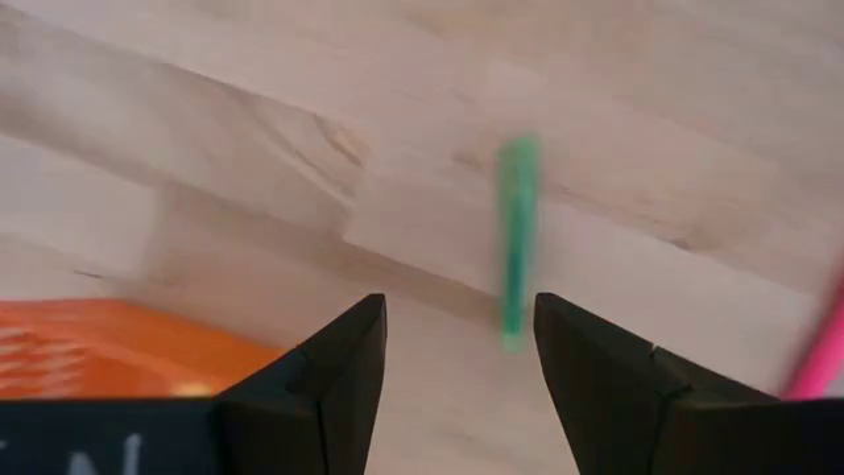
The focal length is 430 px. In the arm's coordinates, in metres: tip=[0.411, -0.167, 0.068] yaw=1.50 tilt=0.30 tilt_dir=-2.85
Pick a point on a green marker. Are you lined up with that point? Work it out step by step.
Green marker: pixel (517, 238)
Going straight down, the gripper lands at: (469, 275)
Gap right in the picture ≈ 0.020 m
Gap up in the picture ≈ 0.015 m
Picture right, in the arm's axes = (cos(yaw), sin(yaw)) = (cos(1.50), sin(1.50)) = (0.071, 0.997)
Picture up, in the arm's axes = (-sin(yaw), cos(yaw)) = (-0.997, 0.071)
Move = gap right × picture right + gap up × picture up = 0.020 × (0.071, 0.997) + 0.015 × (-0.997, 0.071) = (-0.014, 0.021) m
Target = tip + move = (0.411, -0.167) + (-0.014, 0.021) = (0.397, -0.146) m
Distance to move = √((-0.014)² + 0.021²) = 0.025 m
Lined up (within 0.02 m)? 0.025 ≥ 0.02, so no
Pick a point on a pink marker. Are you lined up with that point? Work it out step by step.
Pink marker: pixel (820, 363)
Going straight down, the gripper lands at: (469, 275)
Gap right in the picture ≈ 0.145 m
Gap up in the picture ≈ -0.036 m
Picture right, in the arm's axes = (cos(yaw), sin(yaw)) = (cos(1.50), sin(1.50)) = (0.071, 0.997)
Picture up, in the arm's axes = (-sin(yaw), cos(yaw)) = (-0.997, 0.071)
Move = gap right × picture right + gap up × picture up = 0.145 × (0.071, 0.997) + (-0.036) × (-0.997, 0.071) = (0.046, 0.142) m
Target = tip + move = (0.411, -0.167) + (0.046, 0.142) = (0.457, -0.025) m
Distance to move = √(0.046² + 0.142²) = 0.149 m
Lined up (within 0.02 m)? 0.149 ≥ 0.02, so no
